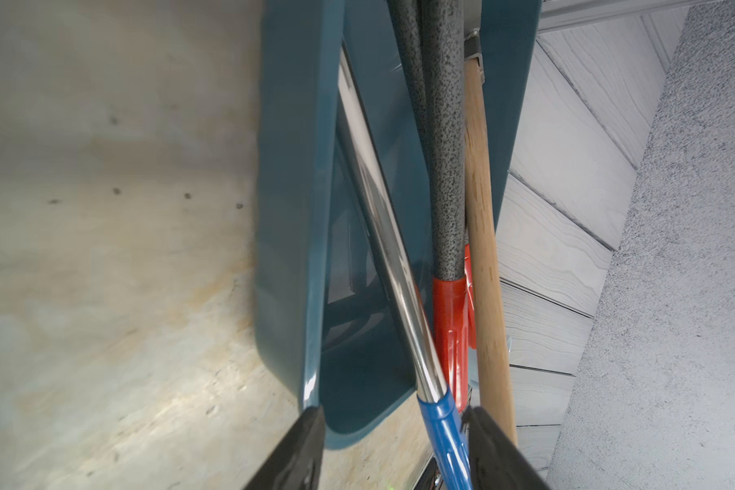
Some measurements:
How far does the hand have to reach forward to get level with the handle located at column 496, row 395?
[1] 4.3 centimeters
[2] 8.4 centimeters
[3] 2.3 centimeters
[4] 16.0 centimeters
1
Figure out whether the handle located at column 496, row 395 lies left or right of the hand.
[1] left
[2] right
2
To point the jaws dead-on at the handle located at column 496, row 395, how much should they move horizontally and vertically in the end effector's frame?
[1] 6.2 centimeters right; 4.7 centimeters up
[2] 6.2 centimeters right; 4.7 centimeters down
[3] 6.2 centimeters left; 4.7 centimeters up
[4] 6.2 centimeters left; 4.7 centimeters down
2
